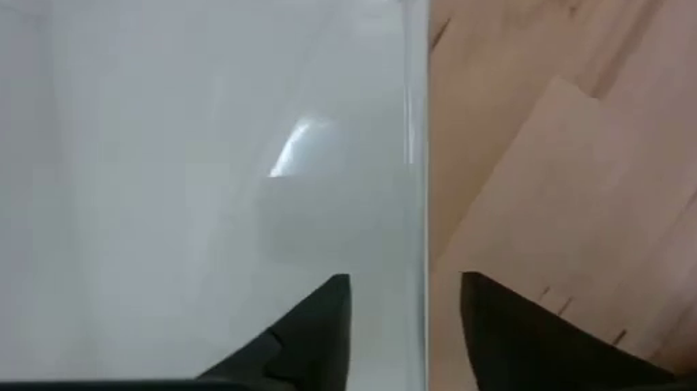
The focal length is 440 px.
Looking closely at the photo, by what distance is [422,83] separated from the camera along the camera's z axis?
17.2 centimetres

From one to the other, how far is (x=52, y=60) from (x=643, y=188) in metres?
0.24

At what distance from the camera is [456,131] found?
0.17 m

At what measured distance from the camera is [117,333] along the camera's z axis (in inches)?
7.82

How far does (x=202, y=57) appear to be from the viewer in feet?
0.59

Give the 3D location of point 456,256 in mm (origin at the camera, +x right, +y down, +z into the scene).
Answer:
(44, 25, 179)

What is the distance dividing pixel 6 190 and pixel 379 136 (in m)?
0.16

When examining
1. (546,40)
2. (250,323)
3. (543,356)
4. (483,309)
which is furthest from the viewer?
(250,323)

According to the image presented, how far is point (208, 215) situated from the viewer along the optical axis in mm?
188

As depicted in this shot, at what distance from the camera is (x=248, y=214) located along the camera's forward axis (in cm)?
18.6

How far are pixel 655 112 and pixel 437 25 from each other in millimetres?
89

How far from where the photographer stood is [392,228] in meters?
0.18

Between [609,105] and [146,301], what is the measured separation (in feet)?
0.68

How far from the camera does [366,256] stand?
18.4 cm

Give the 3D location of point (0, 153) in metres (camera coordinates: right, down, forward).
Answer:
(-0.149, -0.018, 0.194)

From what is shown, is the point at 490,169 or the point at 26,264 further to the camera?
the point at 26,264

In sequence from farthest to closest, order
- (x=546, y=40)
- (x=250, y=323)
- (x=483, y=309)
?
(x=250, y=323) → (x=546, y=40) → (x=483, y=309)

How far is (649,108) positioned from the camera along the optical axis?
16.4cm

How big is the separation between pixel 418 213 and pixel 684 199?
0.339 ft

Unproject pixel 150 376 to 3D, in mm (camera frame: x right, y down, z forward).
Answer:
(-89, 82, 198)

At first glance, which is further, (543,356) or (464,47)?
(464,47)
